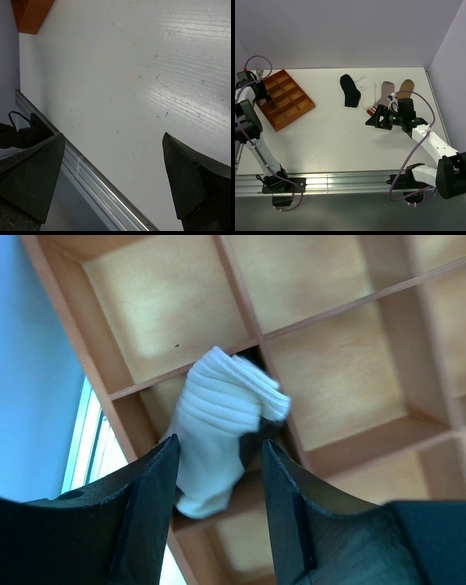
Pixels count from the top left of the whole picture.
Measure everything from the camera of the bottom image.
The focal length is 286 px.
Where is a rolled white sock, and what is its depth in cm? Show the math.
Location: (219, 414)
Edge pixels: (175, 410), (251, 461)
Size in pixels = sqrt((251 - 175)^2 + (461 - 410)^2) = 92 px
True size ≈ 5.1 cm
Depth = focal length * true size / size in pixels = 286 * 5.1 / 92 = 15.9 cm
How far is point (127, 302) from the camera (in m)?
0.179
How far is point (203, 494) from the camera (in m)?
0.158
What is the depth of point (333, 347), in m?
0.188
